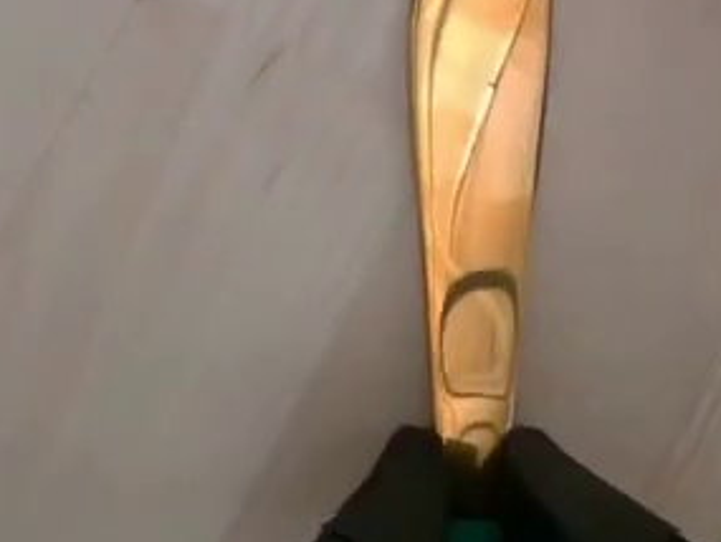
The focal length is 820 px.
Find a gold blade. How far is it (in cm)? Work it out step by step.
Pixel: (481, 1)
Endpoints: (419, 160), (535, 165)
Span in pixels = sqrt((535 - 419)**2 + (165 - 160)**2) = 116 px
True span ~ 1.3 cm
Distance from the camera = focal length * true span / span in pixels = 820 * 1.3 / 116 = 9.2 cm
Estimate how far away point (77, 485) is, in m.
0.09
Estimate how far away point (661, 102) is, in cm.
9.3
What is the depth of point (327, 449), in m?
0.09
